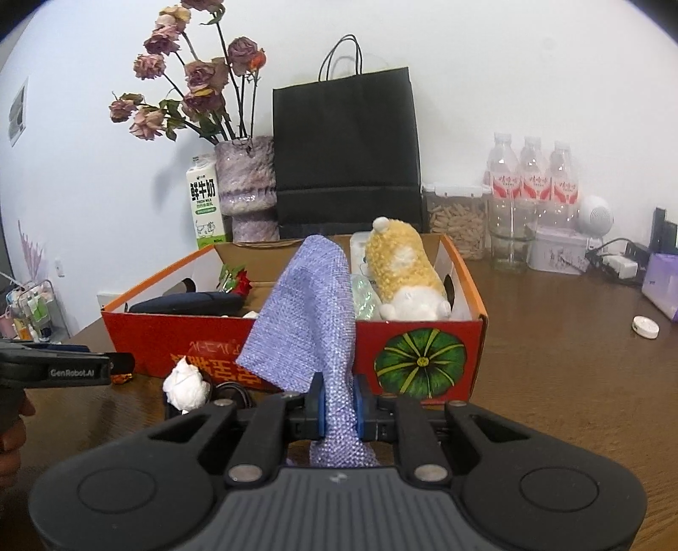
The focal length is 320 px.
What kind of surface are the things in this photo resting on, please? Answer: A brown wooden tabletop
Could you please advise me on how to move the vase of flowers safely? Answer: Please hold the vase firmly by its body and keep it upright, taking care not to knock the flowers.
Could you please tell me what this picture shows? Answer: A black gripper holds a light purple cloth in front of an open red box that contains a yellow and white plush toy and other items.
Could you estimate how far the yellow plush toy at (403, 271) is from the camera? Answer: 26.5 centimeters
